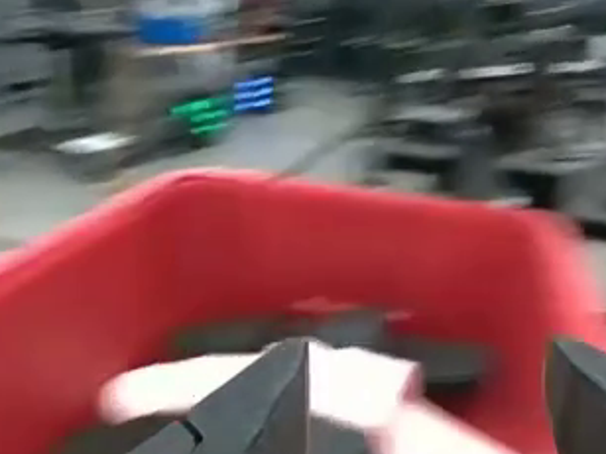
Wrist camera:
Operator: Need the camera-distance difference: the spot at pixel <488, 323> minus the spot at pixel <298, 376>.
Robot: 59.7cm
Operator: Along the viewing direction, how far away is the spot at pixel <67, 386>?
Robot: 55.3cm
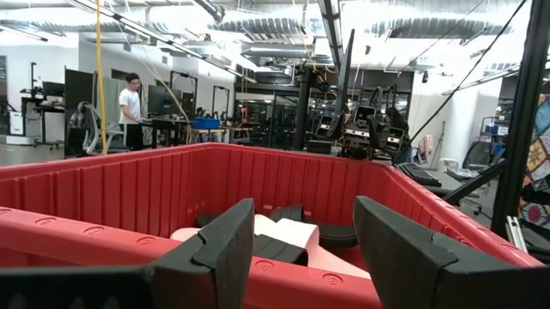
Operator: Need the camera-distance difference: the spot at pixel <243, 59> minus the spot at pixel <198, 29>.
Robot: 103.4cm
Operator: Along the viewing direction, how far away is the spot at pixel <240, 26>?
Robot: 459.7cm
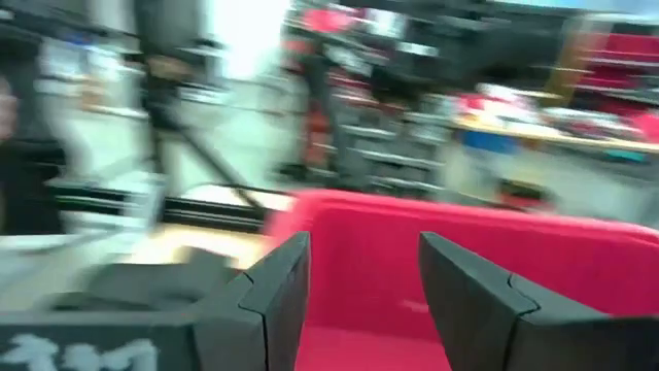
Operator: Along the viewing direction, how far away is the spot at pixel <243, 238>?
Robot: 64.2cm
